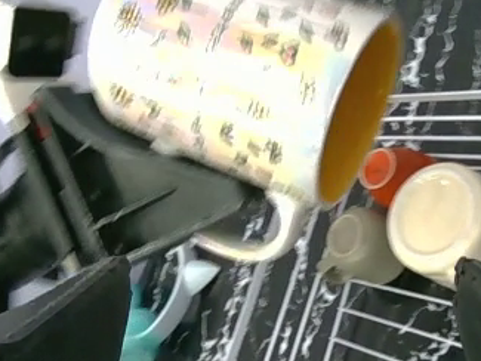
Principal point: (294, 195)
Camera-frame coordinates of the orange cup (x right, y down, z forward), in mm?
(79, -22, 503)

Taking the camera as the origin, where is the cream mug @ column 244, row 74? Express it as x, y, z in mm along x right, y down, z forward.
(-19, -46, 222)

